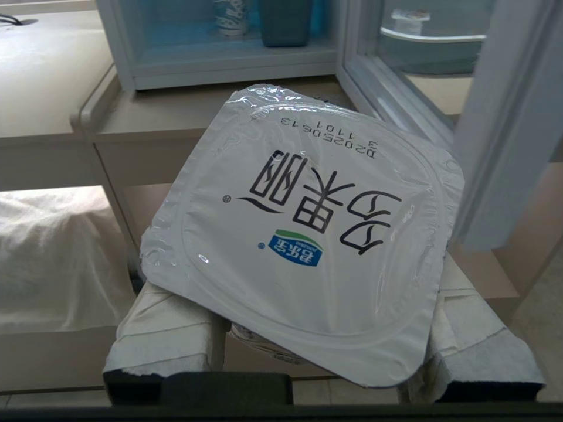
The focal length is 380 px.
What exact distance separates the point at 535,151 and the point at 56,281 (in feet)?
3.092

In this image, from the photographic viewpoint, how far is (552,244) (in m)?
0.815

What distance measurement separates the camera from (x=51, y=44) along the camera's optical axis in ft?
2.739

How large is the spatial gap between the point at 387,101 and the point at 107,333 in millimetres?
836

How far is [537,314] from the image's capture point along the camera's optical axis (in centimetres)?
132.4

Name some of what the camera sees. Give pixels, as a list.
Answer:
- cup [301, 234]

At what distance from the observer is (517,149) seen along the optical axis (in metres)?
0.265

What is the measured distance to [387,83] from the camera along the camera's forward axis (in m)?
0.467

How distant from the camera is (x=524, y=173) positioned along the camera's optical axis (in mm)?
282

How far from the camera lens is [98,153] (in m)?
0.576

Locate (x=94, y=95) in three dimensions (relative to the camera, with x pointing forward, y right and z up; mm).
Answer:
(567, -286, 176)

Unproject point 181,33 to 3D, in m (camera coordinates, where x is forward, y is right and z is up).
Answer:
(0.671, -0.180, 0.317)

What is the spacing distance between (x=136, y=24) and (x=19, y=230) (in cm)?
56.4

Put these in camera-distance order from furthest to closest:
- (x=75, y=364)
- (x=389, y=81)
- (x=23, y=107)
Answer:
(x=75, y=364) → (x=23, y=107) → (x=389, y=81)

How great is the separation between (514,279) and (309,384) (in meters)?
0.645

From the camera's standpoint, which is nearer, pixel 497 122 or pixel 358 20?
pixel 497 122

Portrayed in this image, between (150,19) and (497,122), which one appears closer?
(497,122)

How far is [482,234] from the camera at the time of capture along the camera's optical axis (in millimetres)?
321
